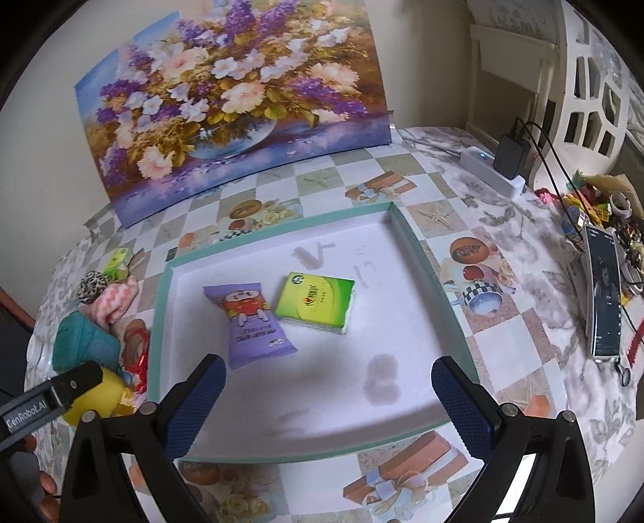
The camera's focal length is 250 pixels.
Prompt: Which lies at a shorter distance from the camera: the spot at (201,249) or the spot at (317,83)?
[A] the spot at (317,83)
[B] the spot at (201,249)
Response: B

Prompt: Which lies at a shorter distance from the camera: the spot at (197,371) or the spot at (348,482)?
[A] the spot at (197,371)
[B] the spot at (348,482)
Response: A

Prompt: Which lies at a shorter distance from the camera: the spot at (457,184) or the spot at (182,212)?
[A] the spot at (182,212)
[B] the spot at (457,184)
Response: B

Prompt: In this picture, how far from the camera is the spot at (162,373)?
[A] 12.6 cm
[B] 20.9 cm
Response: B

